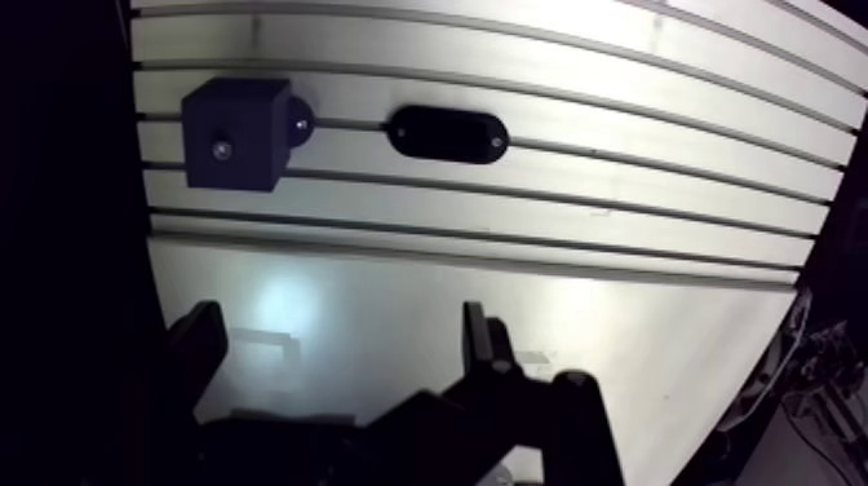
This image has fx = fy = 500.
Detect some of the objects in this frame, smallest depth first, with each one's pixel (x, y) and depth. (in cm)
dark purple box: [235, 131], 34.5 cm
black oval plate: [423, 132], 41.1 cm

